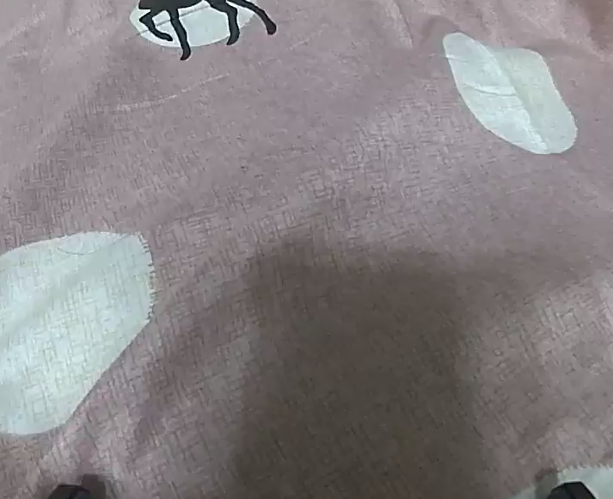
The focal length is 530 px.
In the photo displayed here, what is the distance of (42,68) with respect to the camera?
0.724 ft

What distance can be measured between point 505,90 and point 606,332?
0.344 ft

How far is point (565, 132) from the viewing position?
18.4cm

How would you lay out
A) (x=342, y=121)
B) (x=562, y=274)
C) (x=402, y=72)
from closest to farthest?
(x=562, y=274) → (x=342, y=121) → (x=402, y=72)

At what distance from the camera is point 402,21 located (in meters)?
0.238

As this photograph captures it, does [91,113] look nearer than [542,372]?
No

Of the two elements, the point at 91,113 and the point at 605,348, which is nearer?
the point at 605,348

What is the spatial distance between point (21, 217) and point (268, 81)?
107mm

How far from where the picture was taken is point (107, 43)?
221 millimetres

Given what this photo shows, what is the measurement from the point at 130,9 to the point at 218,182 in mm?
132

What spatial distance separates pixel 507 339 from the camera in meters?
0.122

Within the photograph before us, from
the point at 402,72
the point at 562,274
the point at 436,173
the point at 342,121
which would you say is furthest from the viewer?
the point at 402,72

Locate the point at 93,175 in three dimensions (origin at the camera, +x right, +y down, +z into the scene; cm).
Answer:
(-7.4, -2.8, 17.3)

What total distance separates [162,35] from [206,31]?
20 millimetres

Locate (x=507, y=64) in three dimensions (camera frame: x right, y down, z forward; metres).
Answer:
(0.082, -0.080, 0.200)

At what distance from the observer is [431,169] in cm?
16.2

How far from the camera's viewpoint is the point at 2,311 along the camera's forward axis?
13.4cm

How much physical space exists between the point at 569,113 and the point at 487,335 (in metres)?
0.121

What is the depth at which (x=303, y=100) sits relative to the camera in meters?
0.196

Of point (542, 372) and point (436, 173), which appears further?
point (436, 173)

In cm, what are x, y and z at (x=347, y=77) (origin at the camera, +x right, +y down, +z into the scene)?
(1.6, -7.0, 20.6)

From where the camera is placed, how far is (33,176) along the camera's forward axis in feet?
0.571

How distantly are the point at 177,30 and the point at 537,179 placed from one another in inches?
6.56
